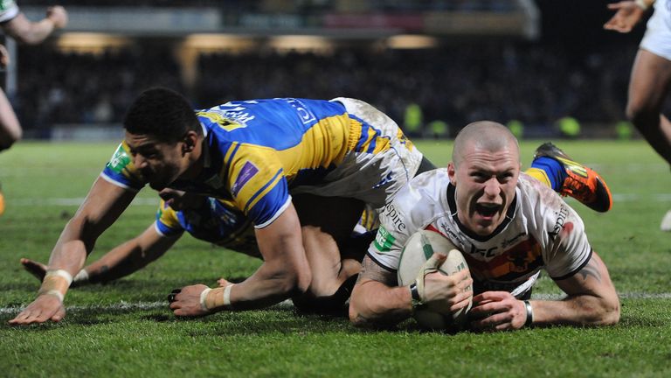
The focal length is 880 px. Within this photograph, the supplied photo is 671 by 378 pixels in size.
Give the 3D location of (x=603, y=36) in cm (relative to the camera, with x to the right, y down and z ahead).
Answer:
(1486, -846, 4900)

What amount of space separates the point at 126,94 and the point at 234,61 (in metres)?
6.59

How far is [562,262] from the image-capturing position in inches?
151

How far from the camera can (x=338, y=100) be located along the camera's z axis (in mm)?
5438

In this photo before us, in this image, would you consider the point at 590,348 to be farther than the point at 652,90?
No

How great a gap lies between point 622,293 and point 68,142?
32998mm

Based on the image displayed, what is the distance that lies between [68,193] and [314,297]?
884cm

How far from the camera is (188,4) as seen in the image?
4456 centimetres

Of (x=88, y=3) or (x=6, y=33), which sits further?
(x=88, y=3)

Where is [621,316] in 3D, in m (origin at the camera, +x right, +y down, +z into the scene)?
(1.40, 0.62, 4.34)

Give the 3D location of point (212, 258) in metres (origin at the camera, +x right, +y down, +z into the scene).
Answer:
(-0.96, 0.54, 6.92)

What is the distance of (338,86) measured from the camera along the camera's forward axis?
1720 inches

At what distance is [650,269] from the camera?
6.00 meters

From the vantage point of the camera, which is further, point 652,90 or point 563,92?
point 563,92

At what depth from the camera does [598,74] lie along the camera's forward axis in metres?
47.5

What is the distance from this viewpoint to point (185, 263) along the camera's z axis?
6645 mm

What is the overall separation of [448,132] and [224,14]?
1315 centimetres

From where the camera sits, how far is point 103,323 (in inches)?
170

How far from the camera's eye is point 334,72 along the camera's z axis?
44969mm

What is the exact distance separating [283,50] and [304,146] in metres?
42.9

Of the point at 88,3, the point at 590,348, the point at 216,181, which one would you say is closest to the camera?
the point at 590,348

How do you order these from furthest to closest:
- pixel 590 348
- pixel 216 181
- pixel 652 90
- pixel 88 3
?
pixel 88 3 → pixel 652 90 → pixel 216 181 → pixel 590 348

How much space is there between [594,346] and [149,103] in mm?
2177
